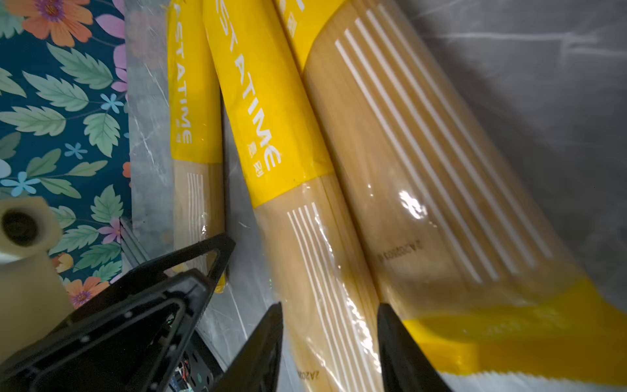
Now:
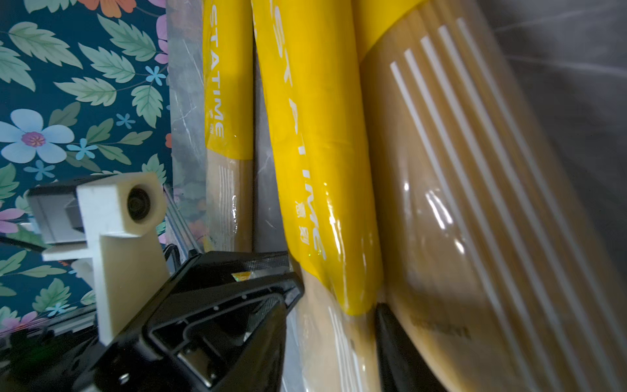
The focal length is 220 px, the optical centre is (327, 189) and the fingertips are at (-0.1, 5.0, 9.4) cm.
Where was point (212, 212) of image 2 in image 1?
[180, 223]
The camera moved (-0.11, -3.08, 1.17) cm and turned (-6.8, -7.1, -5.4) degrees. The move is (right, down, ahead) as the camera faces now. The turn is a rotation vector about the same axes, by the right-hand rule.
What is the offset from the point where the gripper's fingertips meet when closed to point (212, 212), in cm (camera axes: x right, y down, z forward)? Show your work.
Same point in image 1: (180, 223)
Lens distortion: small
With the camera's turn undone = (180, 223) rotated by (6.8, 7.1, 5.4) degrees = (216, 184)
Disparity in y = 184 − 212 = -28 px
Pixels from centre = 184 − 189 = -5 px
Depth = (focal length × move down − pixels from centre × move ahead) / disparity = (220 × (-3.08) − (-5) × 1.17) / (-28) = (-677.6 − (-5.85)) / (-28) = -671.75 / (-28) = 24.0 cm
Right of the camera = (x − centre x) × depth / focal length = (212 − 327) × 24.0 / 220 = -12.5 cm
Down from the camera = (y − centre y) × depth / focal length = (212 − 189) × 24.0 / 220 = 2.5 cm
From the fingertips = (right, down, depth) − fingertips = (-12.5, 2.5, 24.0) − (-0.1, 5.0, 9.4) = (-12.4, -2.5, 14.6) cm
If I closed now, would that point be between the fingertips? no
